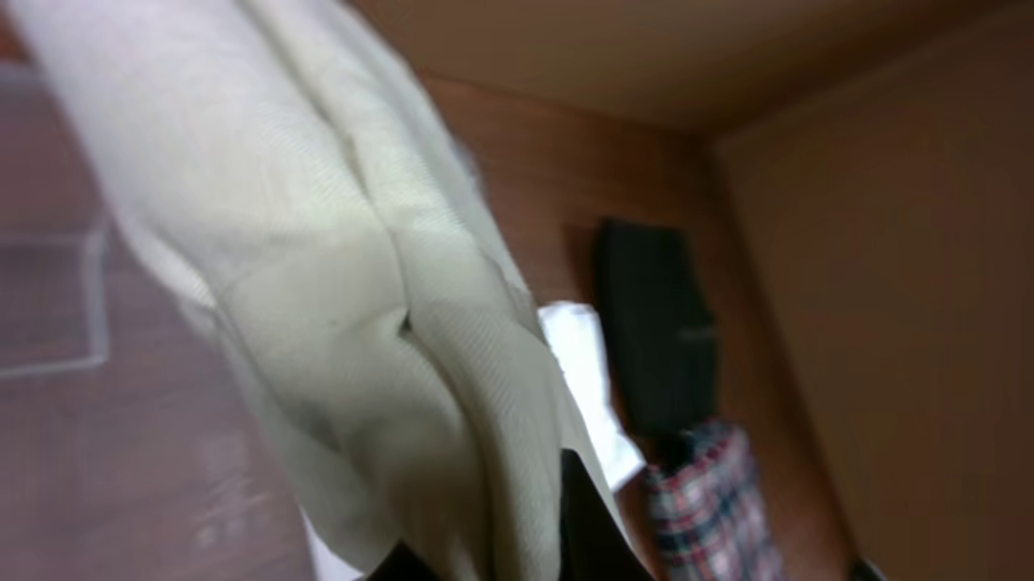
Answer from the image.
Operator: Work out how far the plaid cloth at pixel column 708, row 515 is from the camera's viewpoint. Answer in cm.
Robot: ~50.9 cm
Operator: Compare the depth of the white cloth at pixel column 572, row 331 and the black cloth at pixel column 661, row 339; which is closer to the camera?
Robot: the white cloth
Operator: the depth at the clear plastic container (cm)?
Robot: ~29.2 cm
